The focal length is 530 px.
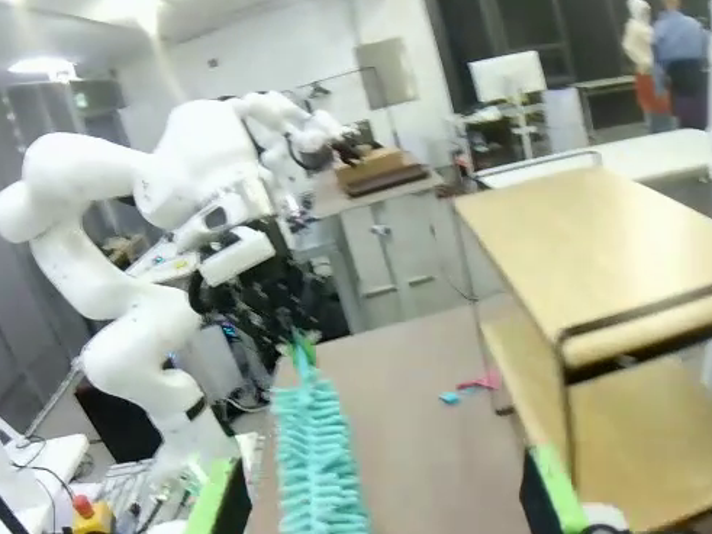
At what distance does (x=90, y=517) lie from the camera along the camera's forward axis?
0.883m

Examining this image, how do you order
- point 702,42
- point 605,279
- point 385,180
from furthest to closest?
point 702,42, point 385,180, point 605,279

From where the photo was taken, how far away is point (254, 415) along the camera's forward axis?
2.496 m

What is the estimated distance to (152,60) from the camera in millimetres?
5579

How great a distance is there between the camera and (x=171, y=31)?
5.040 m

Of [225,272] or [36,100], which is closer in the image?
[225,272]

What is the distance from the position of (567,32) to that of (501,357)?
22.981ft

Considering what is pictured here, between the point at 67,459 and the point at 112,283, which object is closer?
the point at 112,283

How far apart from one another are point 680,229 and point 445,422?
1.642 ft

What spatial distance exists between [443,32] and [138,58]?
378.0 cm

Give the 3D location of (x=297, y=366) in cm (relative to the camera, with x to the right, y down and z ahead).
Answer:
(-6.8, 11.5, 59.7)

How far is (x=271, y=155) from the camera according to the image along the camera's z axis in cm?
282.1

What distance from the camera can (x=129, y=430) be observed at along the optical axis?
2292mm

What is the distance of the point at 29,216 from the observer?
77.2cm

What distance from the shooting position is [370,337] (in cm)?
111.5

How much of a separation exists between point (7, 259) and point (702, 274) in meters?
4.455

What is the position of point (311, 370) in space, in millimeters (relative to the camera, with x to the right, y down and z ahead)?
(-50, 115, 573)

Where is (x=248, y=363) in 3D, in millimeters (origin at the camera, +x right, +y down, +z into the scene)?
(-544, 482, 2576)

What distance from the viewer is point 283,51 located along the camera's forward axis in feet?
19.204

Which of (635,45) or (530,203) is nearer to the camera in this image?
(530,203)

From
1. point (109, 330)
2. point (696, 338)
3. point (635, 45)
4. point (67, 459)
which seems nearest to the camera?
point (696, 338)

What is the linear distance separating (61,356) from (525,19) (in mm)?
6647

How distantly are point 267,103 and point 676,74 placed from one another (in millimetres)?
4160
